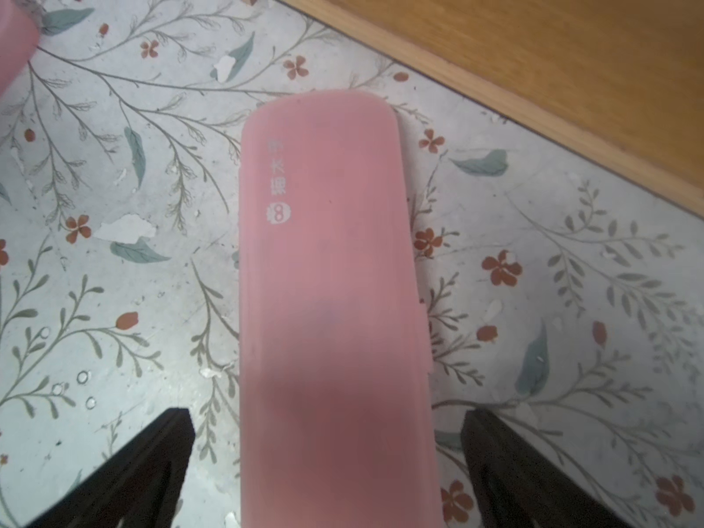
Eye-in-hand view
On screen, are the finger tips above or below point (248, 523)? above
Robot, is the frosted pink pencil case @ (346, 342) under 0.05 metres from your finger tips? yes
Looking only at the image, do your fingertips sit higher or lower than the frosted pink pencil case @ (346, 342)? lower
